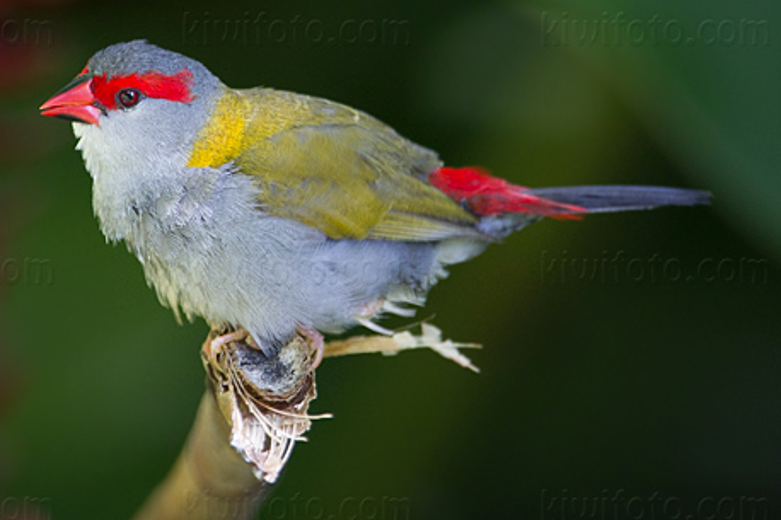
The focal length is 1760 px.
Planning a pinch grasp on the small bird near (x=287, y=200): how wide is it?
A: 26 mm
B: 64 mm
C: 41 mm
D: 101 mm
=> C
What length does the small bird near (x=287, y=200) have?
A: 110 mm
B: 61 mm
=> A
